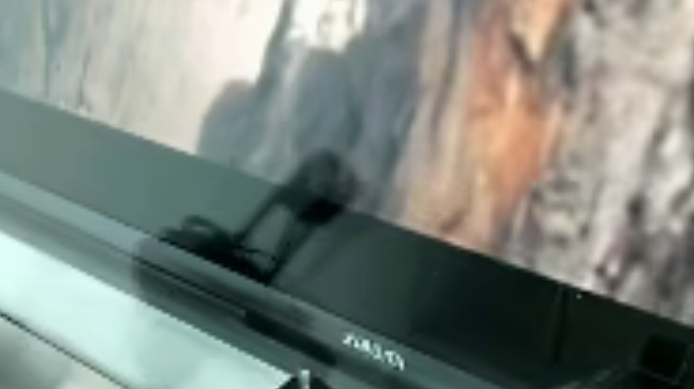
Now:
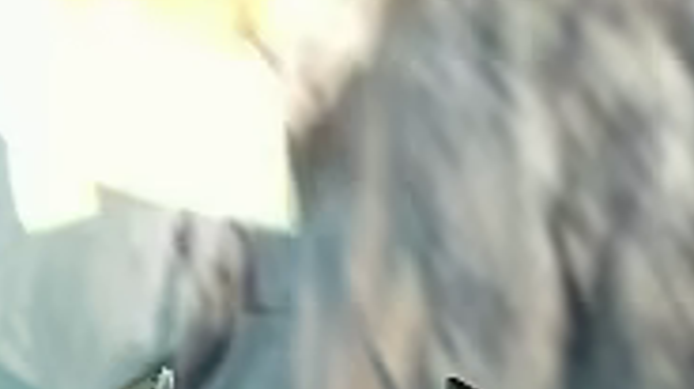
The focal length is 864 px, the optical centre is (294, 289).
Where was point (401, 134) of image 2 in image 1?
out of view
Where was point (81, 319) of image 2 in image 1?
[183, 69]
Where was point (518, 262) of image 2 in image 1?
out of view
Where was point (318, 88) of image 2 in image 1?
out of view
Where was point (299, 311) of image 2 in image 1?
[438, 8]
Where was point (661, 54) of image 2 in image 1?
out of view
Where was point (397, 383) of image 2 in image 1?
[539, 53]
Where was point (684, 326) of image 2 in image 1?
out of view
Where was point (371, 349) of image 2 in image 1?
[514, 27]
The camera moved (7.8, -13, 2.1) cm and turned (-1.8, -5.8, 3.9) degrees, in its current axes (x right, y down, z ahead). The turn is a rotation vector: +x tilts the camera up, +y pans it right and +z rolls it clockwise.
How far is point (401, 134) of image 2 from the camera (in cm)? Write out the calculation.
Same point in image 1: out of view, so can't triangulate
Depth ≈ 26.3 cm
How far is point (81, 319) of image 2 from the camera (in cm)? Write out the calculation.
Same point in image 1: (183, 69)
Lens distortion: small
Corrected for the turn = (183, 69) rotated by (1.8, 5.8, -3.9) degrees = (255, 47)
Disparity in y = 47 - 319 = -272 px
Pixels from centre = 47 - 289 = -242 px
Depth = (focal length · move down - pixels from centre · move ahead) / disparity = (864 · (-13) - (-242) · 2.1) / (-272) = (-11232 - (-508.2)) / (-272) = -10723.8 / (-272) = 39.4 cm
